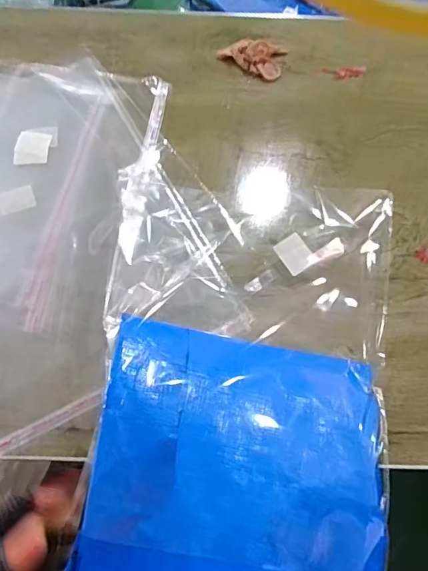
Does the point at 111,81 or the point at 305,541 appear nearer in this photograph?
the point at 305,541

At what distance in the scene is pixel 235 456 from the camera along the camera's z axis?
13.07 inches

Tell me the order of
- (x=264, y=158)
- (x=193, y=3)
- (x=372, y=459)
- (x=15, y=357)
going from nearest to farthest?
(x=372, y=459) < (x=15, y=357) < (x=264, y=158) < (x=193, y=3)

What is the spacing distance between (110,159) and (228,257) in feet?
0.61

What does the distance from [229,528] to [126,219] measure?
0.32 meters

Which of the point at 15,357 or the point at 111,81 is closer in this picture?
the point at 15,357

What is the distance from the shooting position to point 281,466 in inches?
13.22

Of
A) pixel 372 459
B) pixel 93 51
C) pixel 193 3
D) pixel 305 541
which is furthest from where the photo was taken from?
pixel 193 3

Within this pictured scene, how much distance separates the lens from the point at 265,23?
64.4 cm

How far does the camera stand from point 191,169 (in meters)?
0.54

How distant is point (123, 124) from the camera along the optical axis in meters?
0.56

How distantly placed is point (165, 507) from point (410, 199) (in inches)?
16.58

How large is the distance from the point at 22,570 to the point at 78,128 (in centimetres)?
46.4

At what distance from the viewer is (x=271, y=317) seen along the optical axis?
464 millimetres

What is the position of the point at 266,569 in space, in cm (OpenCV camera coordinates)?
(3.5, 19.0, 30.4)

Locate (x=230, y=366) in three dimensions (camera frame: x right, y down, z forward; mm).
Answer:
(13, 67, 373)

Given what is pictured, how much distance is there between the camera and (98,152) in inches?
21.20

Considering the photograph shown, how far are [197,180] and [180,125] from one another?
0.08 meters

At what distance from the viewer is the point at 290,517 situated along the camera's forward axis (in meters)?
0.32

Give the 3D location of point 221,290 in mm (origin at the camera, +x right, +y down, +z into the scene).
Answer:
(8, 5, 474)

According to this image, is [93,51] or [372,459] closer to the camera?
[372,459]

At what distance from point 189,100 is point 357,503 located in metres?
0.48

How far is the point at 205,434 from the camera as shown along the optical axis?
13.17 inches
